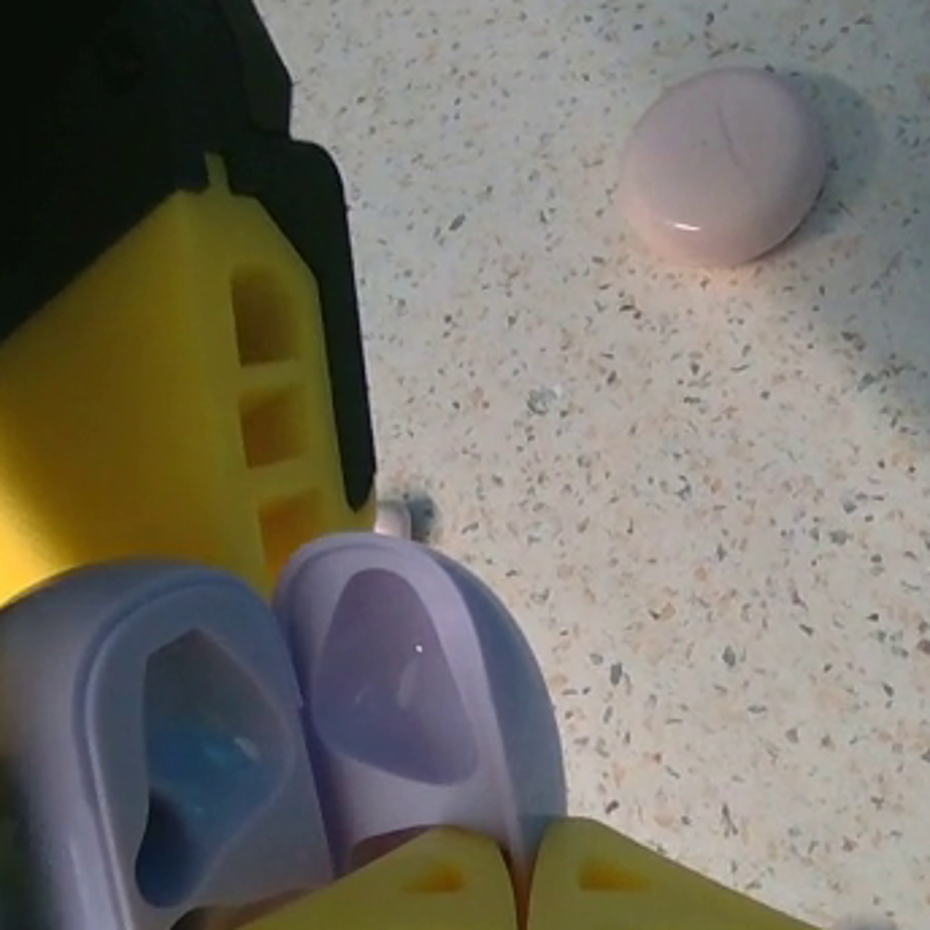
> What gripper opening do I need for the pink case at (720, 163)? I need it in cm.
The real-world width of the pink case at (720, 163) is close to 5.1 cm.
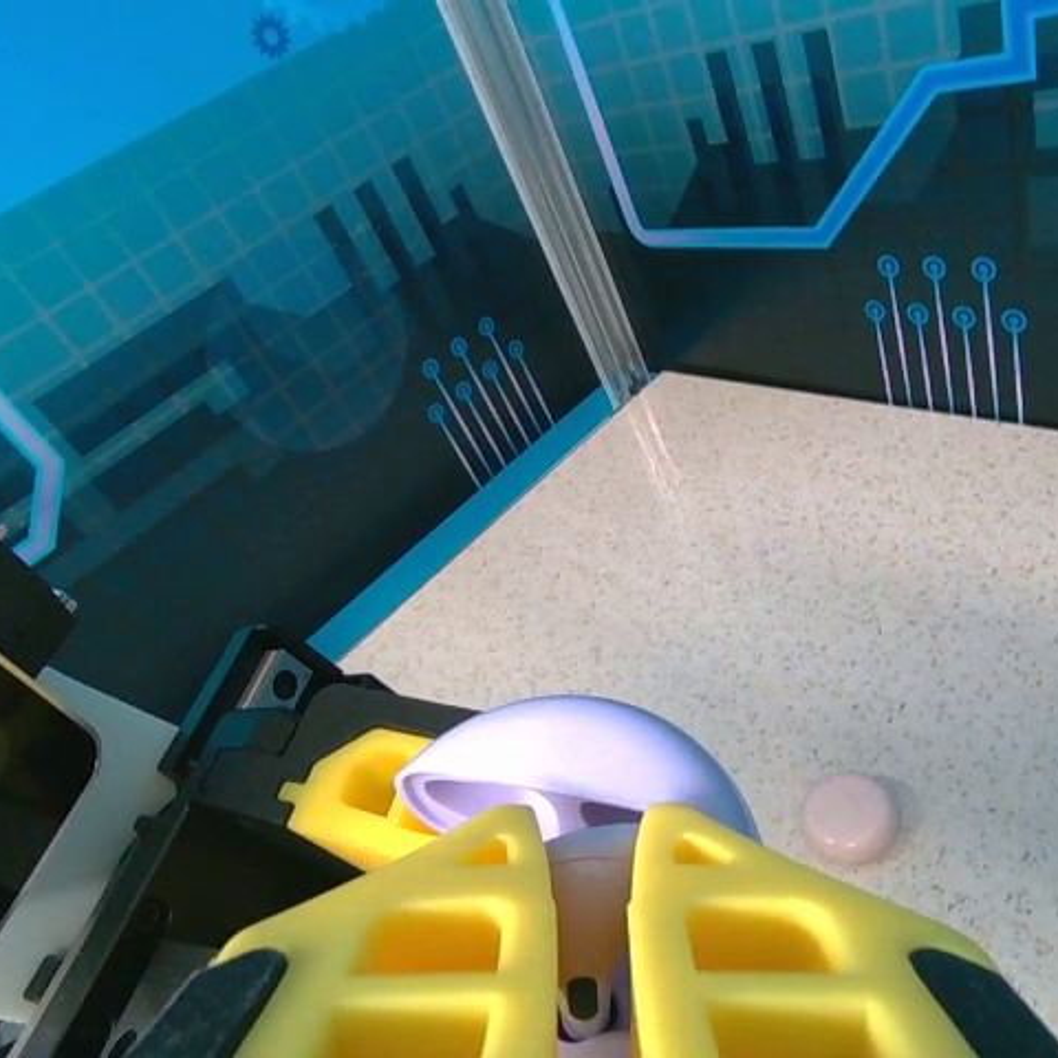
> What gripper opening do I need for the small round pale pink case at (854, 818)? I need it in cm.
The real-world width of the small round pale pink case at (854, 818) is close to 4.8 cm.
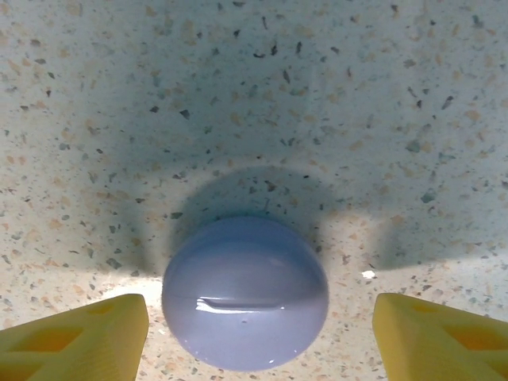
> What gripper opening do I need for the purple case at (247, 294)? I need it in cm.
The real-world width of the purple case at (247, 294) is close to 4.7 cm.
